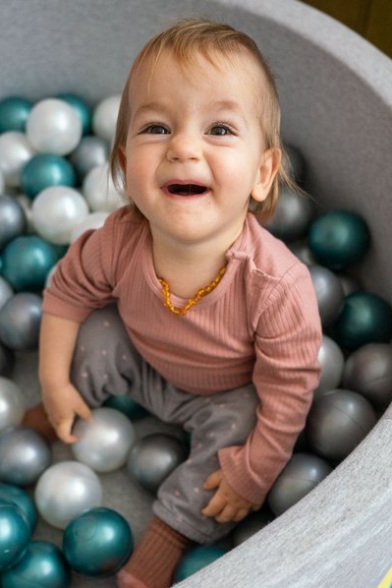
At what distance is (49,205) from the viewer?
1.23 meters

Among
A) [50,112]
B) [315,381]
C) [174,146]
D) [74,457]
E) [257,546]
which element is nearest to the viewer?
[257,546]

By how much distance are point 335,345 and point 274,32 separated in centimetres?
44

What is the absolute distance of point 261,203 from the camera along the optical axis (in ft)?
3.07

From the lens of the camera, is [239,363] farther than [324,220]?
No

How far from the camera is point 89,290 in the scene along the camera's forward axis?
1.01 m

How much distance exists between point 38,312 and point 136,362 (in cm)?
17

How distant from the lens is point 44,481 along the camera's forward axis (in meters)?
1.01

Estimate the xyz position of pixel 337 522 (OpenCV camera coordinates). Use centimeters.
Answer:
(12, 19, 67)

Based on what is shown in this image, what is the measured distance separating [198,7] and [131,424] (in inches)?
23.5

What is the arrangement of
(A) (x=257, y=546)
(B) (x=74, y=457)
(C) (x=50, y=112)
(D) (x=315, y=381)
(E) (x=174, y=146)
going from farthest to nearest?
1. (C) (x=50, y=112)
2. (B) (x=74, y=457)
3. (D) (x=315, y=381)
4. (E) (x=174, y=146)
5. (A) (x=257, y=546)

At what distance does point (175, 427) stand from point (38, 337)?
8.8 inches

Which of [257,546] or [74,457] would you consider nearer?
[257,546]

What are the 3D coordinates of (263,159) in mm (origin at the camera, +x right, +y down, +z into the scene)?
(68, -132, 855)

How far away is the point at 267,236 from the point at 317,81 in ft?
1.11

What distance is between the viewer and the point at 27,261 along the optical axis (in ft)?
3.88

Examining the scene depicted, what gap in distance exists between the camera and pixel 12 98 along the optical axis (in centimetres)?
141

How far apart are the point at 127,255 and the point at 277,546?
16.5 inches

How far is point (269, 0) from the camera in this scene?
1192 mm

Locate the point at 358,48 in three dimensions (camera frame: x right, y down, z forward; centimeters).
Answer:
(21, -31, 112)

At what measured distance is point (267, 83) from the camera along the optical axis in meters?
0.84

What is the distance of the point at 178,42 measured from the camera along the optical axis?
80 centimetres
